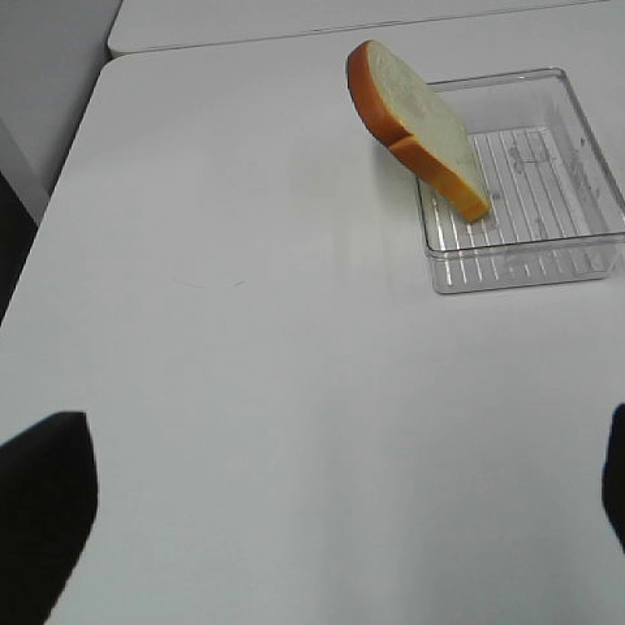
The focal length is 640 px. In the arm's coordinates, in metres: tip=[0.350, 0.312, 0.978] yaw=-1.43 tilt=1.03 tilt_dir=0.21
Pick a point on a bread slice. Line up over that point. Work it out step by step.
Bread slice: at (401, 111)
Spot straight below the gripper: below the picture
Gap right in the picture ≈ 0.021 m
Gap up in the picture ≈ 0.308 m
Picture right, in the arm's axes = (cos(yaw), sin(yaw)) = (cos(-1.43), sin(-1.43)) = (0.140, -0.990)
Picture up, in the arm's axes = (-sin(yaw), cos(yaw)) = (0.990, 0.140)
Move = gap right × picture right + gap up × picture up = 0.021 × (0.140, -0.990) + 0.308 × (0.990, 0.140) = (0.308, 0.022) m
Goal = tip + move = (0.350, 0.312) + (0.308, 0.022) = (0.658, 0.334) m
Length of the move = √(0.308² + 0.022²) = 0.309 m
Lined up already (within 0.02 m)? 0.309 ≥ 0.02, so no
